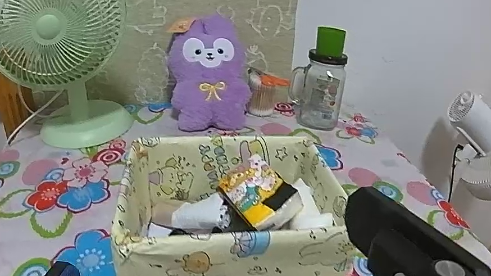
Judging by the image, how wide do you think the purple plush is? Measure in m. Format: JSON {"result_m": 0.124}
Which is nearer to the camera, would you say: the green lid or the pale yellow cartoon-print fabric box? Format: JSON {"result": "pale yellow cartoon-print fabric box"}
Depth of the purple plush from the viewer? Measure in m. Format: JSON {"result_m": 0.576}
